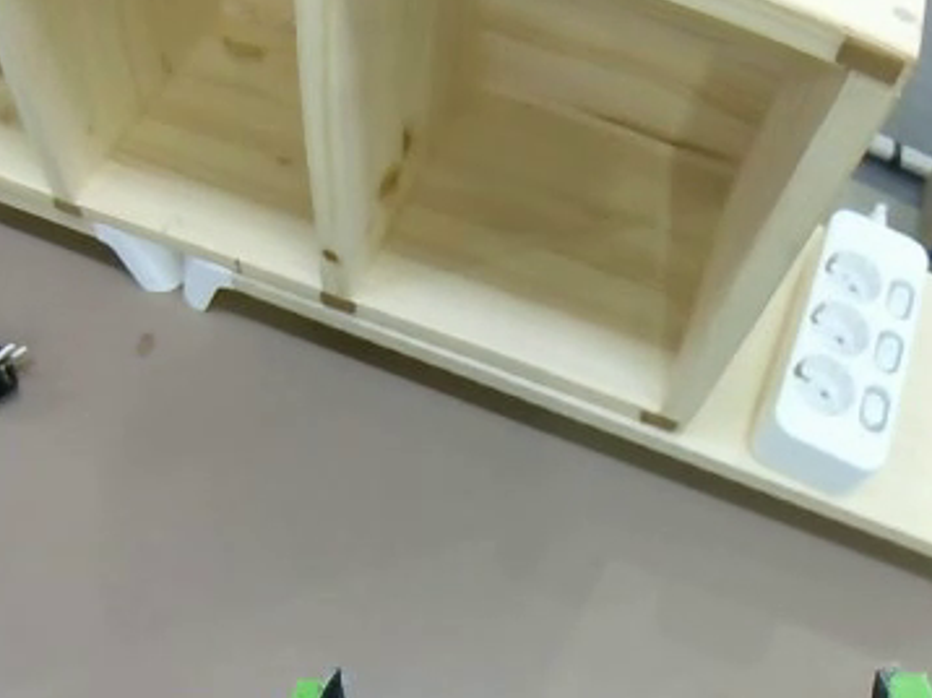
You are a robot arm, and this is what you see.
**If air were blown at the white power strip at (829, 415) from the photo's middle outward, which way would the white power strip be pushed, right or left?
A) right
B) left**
A

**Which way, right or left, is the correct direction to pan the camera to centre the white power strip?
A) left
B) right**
B

